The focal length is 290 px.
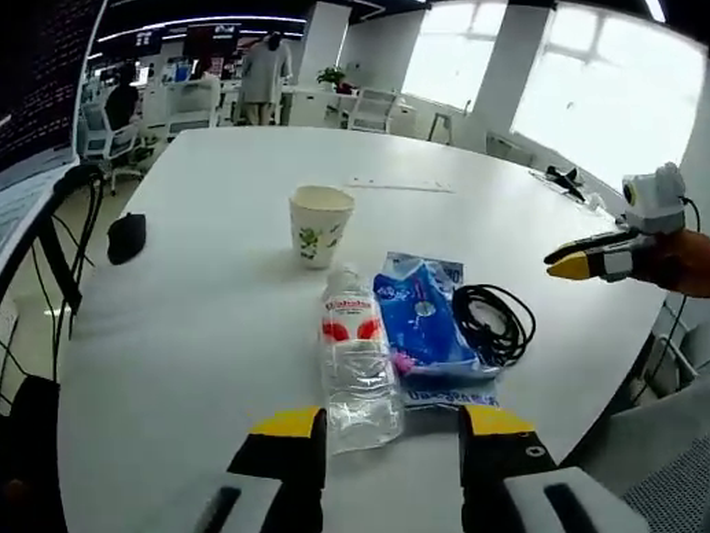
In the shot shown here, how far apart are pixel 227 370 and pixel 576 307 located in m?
0.51

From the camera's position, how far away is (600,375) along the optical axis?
0.857 feet

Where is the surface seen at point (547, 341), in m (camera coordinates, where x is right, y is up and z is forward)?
(0.246, -0.096, 0.305)

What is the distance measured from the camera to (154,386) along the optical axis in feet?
0.61

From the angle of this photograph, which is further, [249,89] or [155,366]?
[249,89]

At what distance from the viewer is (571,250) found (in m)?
0.26

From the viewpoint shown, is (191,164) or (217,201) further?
(191,164)

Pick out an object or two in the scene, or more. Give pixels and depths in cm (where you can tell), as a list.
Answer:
- paper cup (319, 223): 30.3 cm
- white round table (206, 312): 26.1 cm
- white power strip (398, 186): 63.3 cm
- black coiled cable (495, 323)
- black mouse (125, 236)
- blue plastic packet (426, 319): 27.0 cm

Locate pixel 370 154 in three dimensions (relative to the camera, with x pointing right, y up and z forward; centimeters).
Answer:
(3.8, 33.2, 81.5)

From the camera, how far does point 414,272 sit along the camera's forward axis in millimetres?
305

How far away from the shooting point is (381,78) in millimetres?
4597

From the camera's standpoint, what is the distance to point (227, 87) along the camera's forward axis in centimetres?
243.1

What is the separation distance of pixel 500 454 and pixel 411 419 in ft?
0.54

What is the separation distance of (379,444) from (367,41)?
6659mm

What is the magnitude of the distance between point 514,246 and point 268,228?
1.474 feet

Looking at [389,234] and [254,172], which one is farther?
[254,172]

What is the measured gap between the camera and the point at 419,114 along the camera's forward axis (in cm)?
377.6

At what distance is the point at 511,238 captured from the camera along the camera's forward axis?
538mm
